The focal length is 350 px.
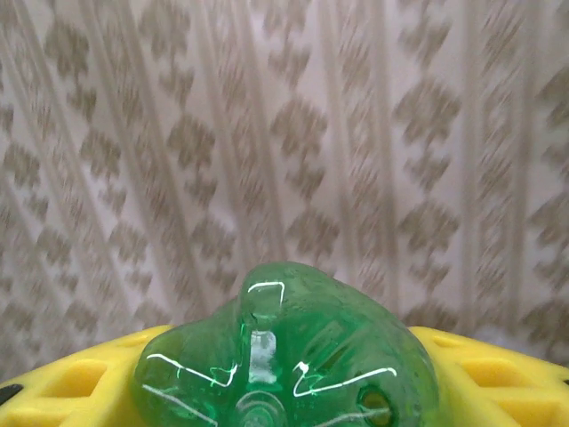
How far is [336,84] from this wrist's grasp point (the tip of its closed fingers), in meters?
0.344

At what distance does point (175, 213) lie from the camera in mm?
484

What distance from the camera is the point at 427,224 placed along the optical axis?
41.4 centimetres

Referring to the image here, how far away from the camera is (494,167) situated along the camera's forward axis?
377 millimetres

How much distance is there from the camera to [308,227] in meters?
0.449

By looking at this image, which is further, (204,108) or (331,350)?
(204,108)

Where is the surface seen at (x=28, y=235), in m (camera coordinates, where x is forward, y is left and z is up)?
(0.558, 0.420, -0.036)

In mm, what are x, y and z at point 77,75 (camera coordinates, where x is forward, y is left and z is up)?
(445, 271, 179)

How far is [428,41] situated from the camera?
0.350 metres

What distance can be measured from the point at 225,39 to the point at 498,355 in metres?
0.408

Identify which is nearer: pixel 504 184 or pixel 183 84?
pixel 504 184

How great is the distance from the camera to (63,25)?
0.426 m

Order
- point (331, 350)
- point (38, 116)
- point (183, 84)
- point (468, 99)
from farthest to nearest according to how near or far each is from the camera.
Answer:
point (38, 116)
point (183, 84)
point (468, 99)
point (331, 350)

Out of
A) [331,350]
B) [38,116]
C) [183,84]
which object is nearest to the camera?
[331,350]

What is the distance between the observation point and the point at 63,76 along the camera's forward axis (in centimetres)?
45.0

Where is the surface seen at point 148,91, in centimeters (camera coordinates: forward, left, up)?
(43.2, 17.4, 15.3)

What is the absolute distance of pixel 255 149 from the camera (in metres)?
0.429

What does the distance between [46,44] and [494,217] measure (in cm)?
59.1

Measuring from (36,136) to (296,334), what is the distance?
0.574 metres

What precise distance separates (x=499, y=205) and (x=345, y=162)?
0.180 meters

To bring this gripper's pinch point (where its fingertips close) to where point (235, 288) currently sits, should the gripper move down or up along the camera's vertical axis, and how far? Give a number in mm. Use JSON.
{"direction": "down", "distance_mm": 74}

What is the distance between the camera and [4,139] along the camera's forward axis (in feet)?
1.652

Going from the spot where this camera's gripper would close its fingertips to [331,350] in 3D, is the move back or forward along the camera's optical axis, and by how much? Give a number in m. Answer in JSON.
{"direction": "back", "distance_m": 0.029}

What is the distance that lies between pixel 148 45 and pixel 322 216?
29.6 cm

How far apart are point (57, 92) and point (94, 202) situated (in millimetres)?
156

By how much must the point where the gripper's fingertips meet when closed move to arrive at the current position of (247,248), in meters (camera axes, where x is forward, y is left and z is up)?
(0.386, 0.056, -0.013)

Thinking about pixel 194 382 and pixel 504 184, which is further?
pixel 504 184
